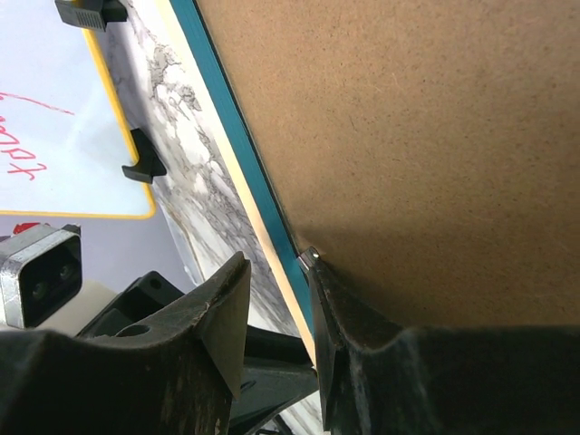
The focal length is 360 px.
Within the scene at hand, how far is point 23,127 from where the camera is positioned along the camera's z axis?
0.31 meters

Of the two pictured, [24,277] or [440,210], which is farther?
[24,277]

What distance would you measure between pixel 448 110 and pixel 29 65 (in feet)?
1.04

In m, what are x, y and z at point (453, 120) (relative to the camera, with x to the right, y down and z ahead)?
(0.031, -0.019, 0.068)

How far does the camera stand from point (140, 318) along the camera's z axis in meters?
0.21

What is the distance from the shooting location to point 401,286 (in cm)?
10.9

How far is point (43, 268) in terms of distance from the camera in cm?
17.6

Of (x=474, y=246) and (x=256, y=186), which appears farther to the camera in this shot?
(x=256, y=186)

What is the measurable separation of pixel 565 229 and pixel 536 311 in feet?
0.07

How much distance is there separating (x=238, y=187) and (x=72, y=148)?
264mm

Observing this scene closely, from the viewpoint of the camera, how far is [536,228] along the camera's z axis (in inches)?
2.55

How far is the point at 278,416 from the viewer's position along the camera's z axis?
545 millimetres

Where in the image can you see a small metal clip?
(308, 260)

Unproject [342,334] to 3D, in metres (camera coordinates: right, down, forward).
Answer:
(0.010, 0.023, 0.072)

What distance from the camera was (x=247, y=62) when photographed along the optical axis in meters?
0.12

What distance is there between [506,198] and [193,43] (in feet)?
0.39

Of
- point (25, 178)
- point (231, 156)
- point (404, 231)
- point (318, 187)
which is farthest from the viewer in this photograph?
point (25, 178)

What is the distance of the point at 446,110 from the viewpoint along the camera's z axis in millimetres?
68
